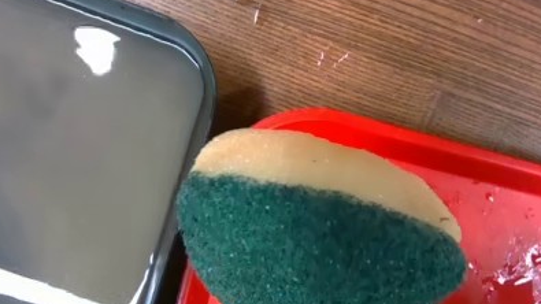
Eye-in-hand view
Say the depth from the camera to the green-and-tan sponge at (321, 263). Roughly 83 mm from the viewpoint.
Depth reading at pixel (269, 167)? I'd say 90 mm.
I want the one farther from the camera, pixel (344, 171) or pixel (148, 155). Pixel (148, 155) sits farther back.
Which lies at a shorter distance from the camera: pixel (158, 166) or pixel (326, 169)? The closer one is pixel (326, 169).
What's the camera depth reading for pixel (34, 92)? Its depth is about 191 mm.
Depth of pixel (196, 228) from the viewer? Roughly 91 mm.
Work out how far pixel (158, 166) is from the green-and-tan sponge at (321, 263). Somewhere around 129 mm.
